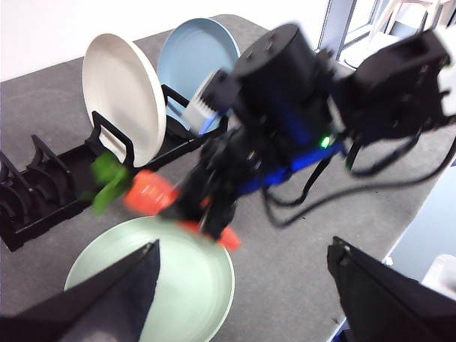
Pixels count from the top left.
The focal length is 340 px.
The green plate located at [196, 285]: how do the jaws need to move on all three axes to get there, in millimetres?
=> left by 65, down by 212 and forward by 254
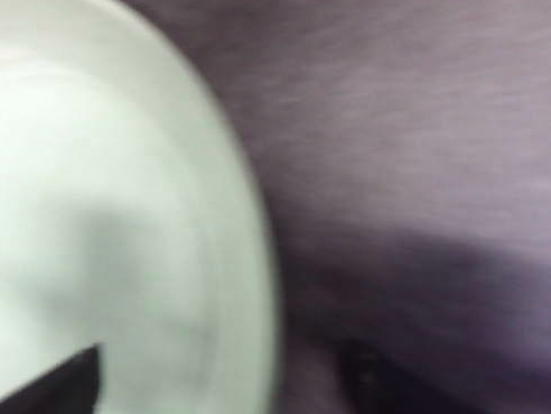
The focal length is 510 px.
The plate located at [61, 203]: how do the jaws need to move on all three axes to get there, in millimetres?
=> left by 55, up by 28 and forward by 51
